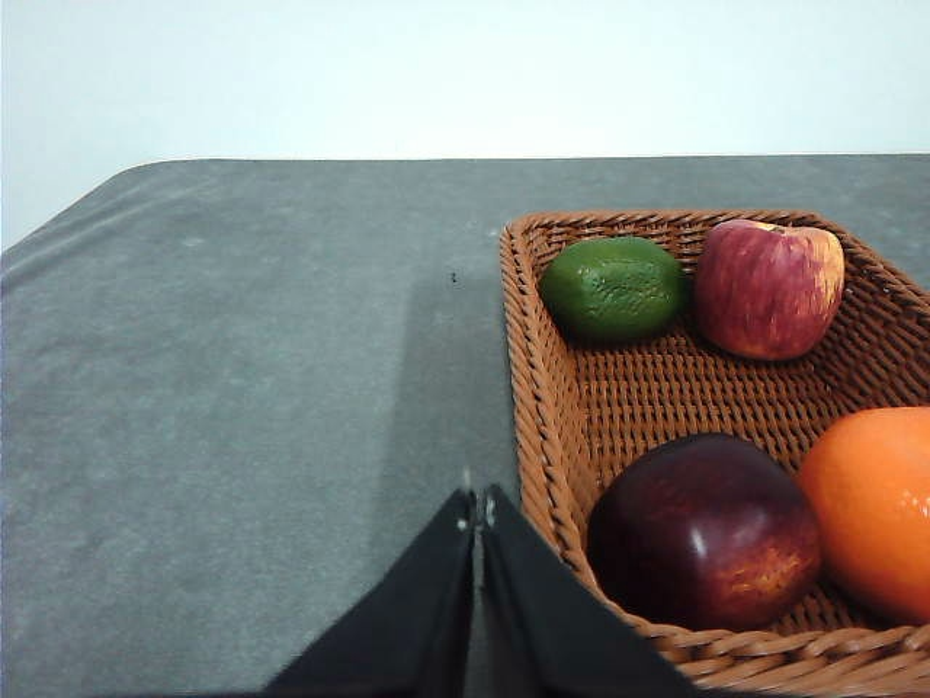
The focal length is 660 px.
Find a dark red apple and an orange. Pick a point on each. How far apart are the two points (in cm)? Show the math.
Dark red apple: pixel (705, 532), depth ≈ 18.8 cm
Orange: pixel (872, 508), depth ≈ 20.3 cm
Difference in the image plane ≈ 5.6 cm
Depth difference = 20.3 - 18.8 = 1.5 cm
Distance = sqrt(difference in the image plane^2 + depth difference^2) = sqrt(5.6^2 + 1.5^2) = 5.8 cm
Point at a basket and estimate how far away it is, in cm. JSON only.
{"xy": [550, 423], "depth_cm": 22.8}
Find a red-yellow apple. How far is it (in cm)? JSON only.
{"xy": [766, 288], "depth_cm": 32.0}
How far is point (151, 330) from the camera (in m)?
0.41
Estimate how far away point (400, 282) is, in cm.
46.7
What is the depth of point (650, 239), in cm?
39.8
